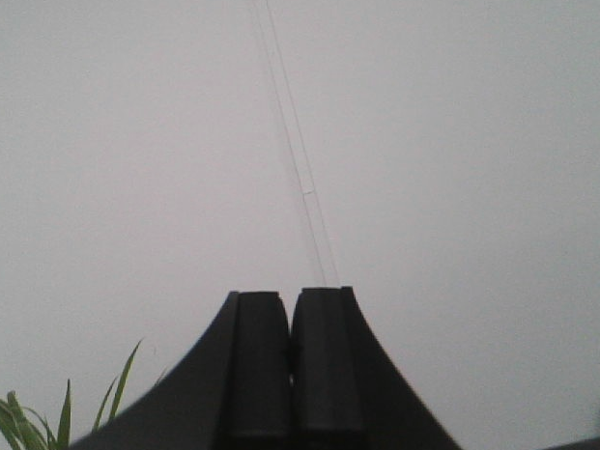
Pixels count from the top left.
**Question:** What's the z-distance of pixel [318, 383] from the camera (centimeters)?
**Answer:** ~8.3 cm

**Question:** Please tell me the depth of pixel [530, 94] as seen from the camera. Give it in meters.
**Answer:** ~0.961 m

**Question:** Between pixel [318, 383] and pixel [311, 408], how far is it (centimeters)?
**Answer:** ~0.6 cm

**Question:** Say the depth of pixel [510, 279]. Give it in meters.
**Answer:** ~0.928 m

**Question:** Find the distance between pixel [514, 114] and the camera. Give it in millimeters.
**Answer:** ~960 mm

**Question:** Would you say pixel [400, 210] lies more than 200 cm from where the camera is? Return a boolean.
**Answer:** false

